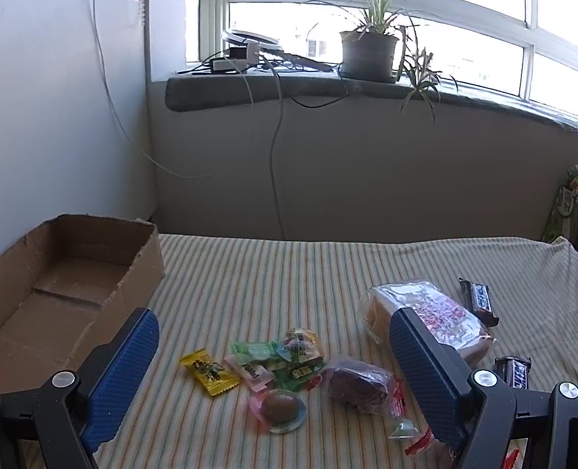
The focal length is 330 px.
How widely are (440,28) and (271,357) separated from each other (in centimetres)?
157.7

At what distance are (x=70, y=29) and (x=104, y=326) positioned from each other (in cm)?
42.5

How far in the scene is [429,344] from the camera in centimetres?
8.4

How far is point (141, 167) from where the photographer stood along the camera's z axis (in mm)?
664

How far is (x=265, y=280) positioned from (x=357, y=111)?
47.1cm

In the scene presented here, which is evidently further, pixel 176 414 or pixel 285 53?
pixel 285 53

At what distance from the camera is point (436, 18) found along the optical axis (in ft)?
3.769

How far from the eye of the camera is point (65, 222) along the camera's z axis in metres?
0.344

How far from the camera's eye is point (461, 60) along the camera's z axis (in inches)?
49.60

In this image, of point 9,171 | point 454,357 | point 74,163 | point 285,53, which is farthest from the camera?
point 285,53

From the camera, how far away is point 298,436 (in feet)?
0.668

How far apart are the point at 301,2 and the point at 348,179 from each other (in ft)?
3.136

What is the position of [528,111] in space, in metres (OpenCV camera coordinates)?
(0.645, -0.319, 0.658)

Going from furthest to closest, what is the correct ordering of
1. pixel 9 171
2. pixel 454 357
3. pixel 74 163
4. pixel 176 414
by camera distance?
pixel 74 163 → pixel 9 171 → pixel 176 414 → pixel 454 357

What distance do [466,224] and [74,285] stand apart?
2.899ft

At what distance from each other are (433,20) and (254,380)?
1582mm

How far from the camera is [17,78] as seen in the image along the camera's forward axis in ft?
0.836

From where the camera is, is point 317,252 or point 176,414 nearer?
point 176,414

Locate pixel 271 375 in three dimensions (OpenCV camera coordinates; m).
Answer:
(-0.013, 0.116, 0.252)

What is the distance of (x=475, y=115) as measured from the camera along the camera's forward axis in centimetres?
66.6

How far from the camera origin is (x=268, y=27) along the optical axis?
3.990 feet

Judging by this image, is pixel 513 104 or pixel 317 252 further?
pixel 513 104

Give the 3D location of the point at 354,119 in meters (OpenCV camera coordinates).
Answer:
(0.143, -0.248, 0.670)
